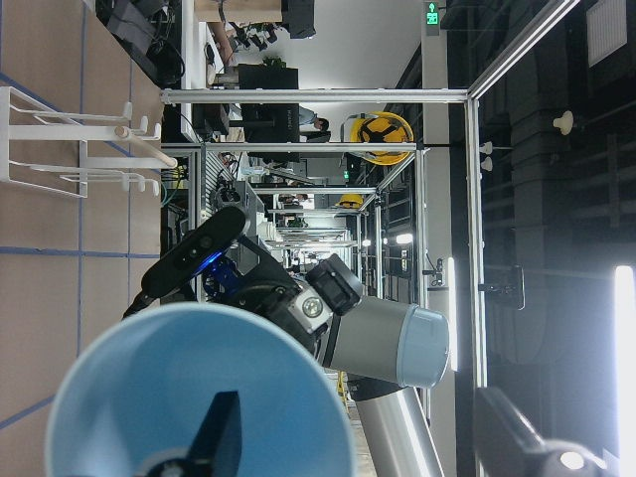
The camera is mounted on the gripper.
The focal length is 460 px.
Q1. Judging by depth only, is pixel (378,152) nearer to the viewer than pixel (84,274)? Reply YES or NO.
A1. NO

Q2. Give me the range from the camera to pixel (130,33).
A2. 108.2 centimeters.

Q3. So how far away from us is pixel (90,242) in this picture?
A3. The camera is 88.9 centimeters from pixel (90,242).

